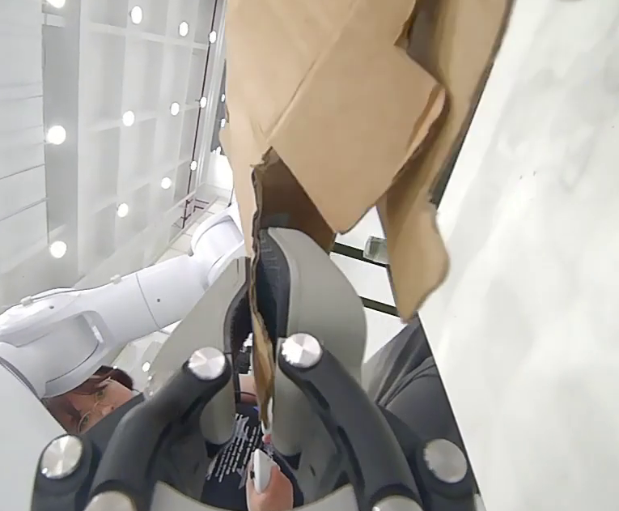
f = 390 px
Looking through the camera, the spot at pixel x=38, y=19 is about 3.38 m away.
Relative to the camera, the spot at pixel x=115, y=57 sits at a depth of 4.24 m.
distance from the spot at pixel x=187, y=83 to the spot at pixel x=416, y=458 is roughly 6.45 m
Of the two, the spot at pixel x=187, y=83 and the spot at pixel x=60, y=95, the one nearest the camera is the spot at pixel x=60, y=95.
The distance from the spot at pixel x=38, y=19 to the spot at pixel x=451, y=261 is 4.66 m.
The segment joining the spot at pixel x=115, y=57 and the spot at pixel x=60, y=95 has a length of 0.82 m.
Of the spot at pixel x=416, y=458 and the spot at pixel x=451, y=261, the one with the larger depth is the spot at pixel x=451, y=261.
